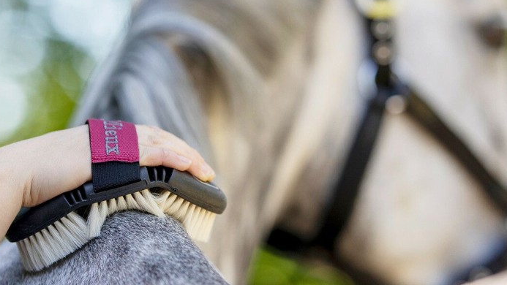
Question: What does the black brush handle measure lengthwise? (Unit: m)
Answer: about 0.147 m

